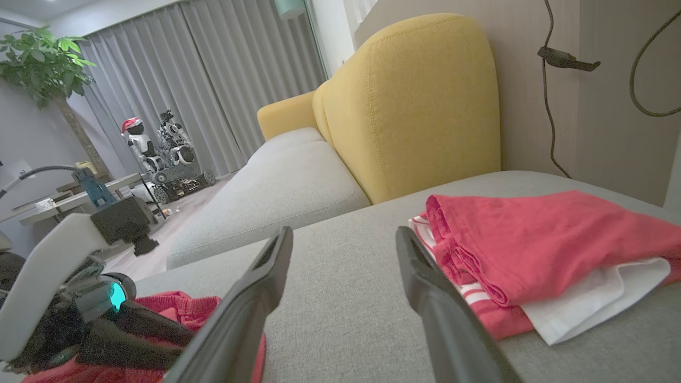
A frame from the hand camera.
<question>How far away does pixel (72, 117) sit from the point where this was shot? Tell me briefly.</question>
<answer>The depth is 8.8 feet.</answer>
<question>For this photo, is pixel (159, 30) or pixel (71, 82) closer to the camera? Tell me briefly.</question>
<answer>It's pixel (71, 82).</answer>
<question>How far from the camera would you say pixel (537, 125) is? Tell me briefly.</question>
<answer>Somewhere near 1.6 feet.</answer>
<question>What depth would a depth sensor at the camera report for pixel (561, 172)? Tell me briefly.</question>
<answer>1.6 feet, roughly.</answer>
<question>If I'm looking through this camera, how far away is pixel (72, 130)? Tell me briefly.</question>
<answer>Around 8.7 feet.</answer>
